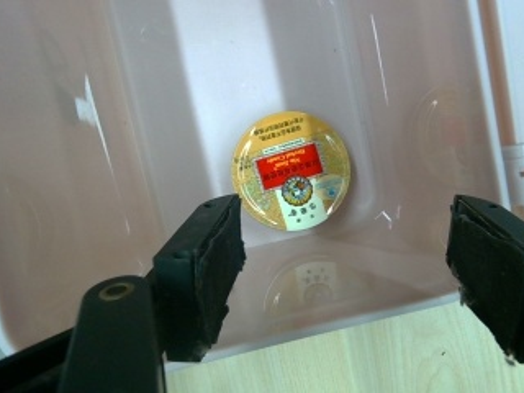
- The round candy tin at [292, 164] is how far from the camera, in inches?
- around 8.1 in
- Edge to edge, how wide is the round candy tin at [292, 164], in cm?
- around 6.8 cm
